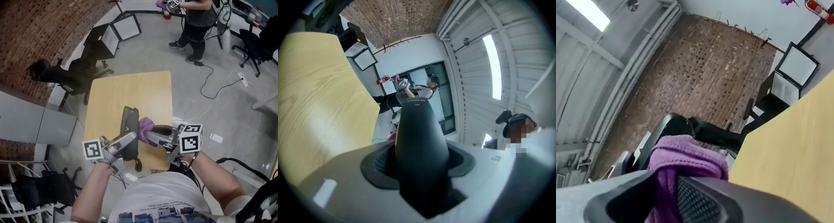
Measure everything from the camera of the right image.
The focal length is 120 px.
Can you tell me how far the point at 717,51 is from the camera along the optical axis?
206.2 cm

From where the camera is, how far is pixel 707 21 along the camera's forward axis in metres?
2.159

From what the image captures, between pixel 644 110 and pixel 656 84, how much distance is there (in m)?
0.535

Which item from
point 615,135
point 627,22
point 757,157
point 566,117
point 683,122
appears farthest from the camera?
point 615,135

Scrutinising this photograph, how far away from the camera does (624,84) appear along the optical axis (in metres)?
1.778

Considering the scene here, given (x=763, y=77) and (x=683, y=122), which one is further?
(x=763, y=77)

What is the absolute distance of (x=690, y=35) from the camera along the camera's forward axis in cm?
214.3

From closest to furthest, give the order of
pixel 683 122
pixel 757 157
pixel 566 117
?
pixel 683 122 → pixel 757 157 → pixel 566 117

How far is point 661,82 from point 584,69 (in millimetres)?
1336

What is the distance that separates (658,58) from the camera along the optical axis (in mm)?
2120

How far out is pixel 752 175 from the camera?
0.401 metres

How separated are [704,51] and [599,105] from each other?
2.295m

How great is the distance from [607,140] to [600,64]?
1518mm

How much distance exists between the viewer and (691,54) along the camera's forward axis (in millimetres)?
2083

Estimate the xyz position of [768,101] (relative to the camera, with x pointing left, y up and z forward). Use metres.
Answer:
(-0.895, 0.119, 1.379)

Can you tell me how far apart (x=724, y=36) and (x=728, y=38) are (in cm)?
8.7

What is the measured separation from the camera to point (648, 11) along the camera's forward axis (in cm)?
180.0

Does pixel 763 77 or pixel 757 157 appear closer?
pixel 757 157

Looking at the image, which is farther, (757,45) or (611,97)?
(757,45)

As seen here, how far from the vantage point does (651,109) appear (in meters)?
1.978

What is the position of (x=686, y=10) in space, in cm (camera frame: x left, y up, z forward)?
(5.4, 224.0, 216.8)

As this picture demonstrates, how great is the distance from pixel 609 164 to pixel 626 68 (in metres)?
1.977

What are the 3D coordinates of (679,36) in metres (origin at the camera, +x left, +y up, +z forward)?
(0.255, 1.530, 2.158)
